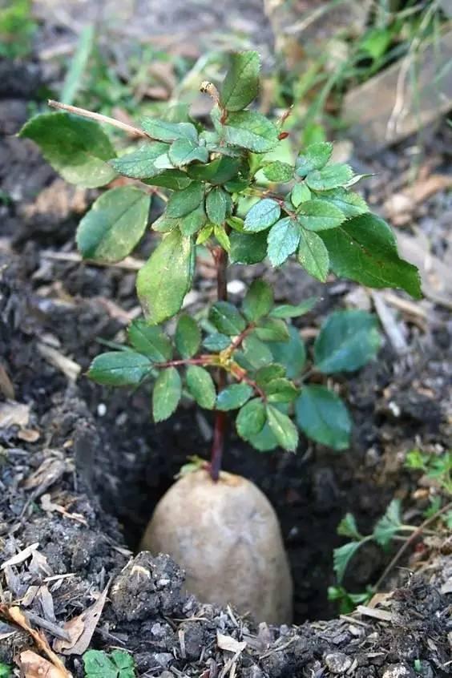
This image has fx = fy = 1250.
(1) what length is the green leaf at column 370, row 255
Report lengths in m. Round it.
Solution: Roughly 0.05 m at its longest.
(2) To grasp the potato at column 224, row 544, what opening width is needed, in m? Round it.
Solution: I'd say 0.05 m.
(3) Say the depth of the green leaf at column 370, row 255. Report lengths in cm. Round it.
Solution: I'd estimate 51 cm.
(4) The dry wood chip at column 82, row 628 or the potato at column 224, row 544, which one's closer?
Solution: That would be the dry wood chip.
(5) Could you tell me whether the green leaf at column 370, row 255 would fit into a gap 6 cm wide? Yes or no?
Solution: Yes
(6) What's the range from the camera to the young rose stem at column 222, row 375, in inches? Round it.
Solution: Maybe 23 in.
